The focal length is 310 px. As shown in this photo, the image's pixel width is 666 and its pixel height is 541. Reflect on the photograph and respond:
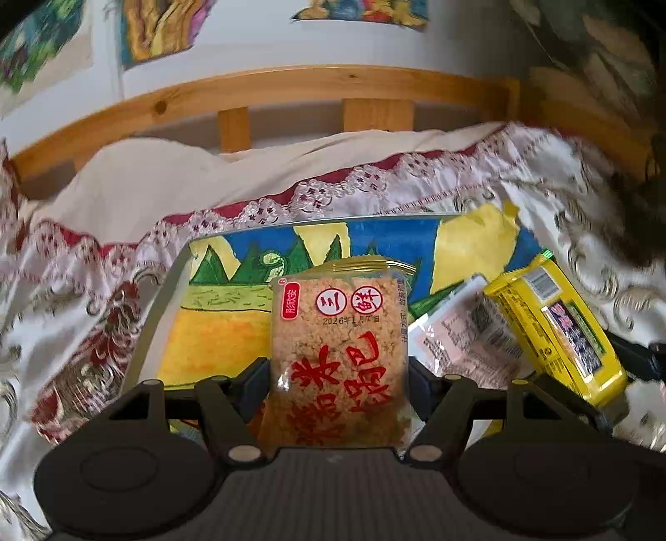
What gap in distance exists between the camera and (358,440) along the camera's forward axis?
12.1 centimetres

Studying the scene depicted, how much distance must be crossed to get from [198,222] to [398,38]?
427mm

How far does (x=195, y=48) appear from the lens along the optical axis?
0.321 meters

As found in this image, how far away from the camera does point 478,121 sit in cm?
44.0

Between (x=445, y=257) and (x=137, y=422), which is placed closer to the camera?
(x=137, y=422)

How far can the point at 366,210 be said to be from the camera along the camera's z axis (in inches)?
12.88

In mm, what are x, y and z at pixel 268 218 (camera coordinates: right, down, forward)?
(-74, -78, 327)

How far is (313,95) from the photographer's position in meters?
0.372

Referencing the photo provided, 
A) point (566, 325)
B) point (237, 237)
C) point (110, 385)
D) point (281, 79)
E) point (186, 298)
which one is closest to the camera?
point (566, 325)

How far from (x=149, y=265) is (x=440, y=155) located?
0.372 m

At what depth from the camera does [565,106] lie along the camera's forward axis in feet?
1.135

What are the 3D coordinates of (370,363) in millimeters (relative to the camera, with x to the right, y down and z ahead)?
(15, 32, 133)

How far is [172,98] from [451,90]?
1.385 ft

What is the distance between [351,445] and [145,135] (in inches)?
17.83

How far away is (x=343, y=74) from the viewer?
0.360m

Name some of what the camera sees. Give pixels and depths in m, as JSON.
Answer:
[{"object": "wooden bed rail", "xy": [291, 90], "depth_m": 0.361}, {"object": "painted tray", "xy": [217, 316], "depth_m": 0.256}]

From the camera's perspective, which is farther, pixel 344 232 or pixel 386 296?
pixel 344 232

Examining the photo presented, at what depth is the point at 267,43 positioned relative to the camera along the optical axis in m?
0.347
